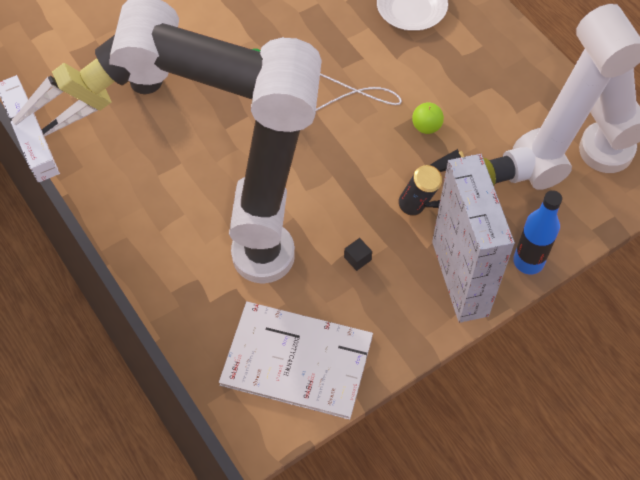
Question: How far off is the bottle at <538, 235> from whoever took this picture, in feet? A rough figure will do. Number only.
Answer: 6

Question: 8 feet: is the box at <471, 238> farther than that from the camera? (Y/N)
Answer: N

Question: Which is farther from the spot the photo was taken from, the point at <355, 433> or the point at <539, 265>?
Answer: point at <355, 433>

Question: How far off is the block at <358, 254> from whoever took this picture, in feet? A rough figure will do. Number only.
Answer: 6

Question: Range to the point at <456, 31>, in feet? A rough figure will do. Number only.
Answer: 7

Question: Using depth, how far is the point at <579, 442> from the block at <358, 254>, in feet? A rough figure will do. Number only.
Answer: 3

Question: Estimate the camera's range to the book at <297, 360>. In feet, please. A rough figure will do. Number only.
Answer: 6

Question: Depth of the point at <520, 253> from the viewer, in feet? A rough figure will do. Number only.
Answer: 6

